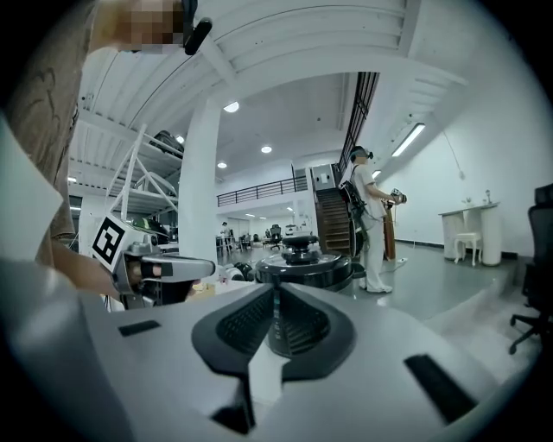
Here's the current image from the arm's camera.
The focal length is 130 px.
From the camera, how far is the point at (365,125)? Roughly is fine. Say it as you would aloud.
two hundred thirteen centimetres

Tell which is farther away: the point at (194,173) or the point at (255,146).
the point at (255,146)

Find the depth of the point at (178,124). Roughly is fine. Say it as you would aloud.
one hundred thirty-four centimetres

Which is farther from the spot the photo was taken from, the point at (241,213) or the point at (353,113)?
the point at (241,213)

How far into the scene is the point at (321,160), counting from the camera? Roughly is fine. Say it as you would aloud.
six hundred ninety-eight centimetres

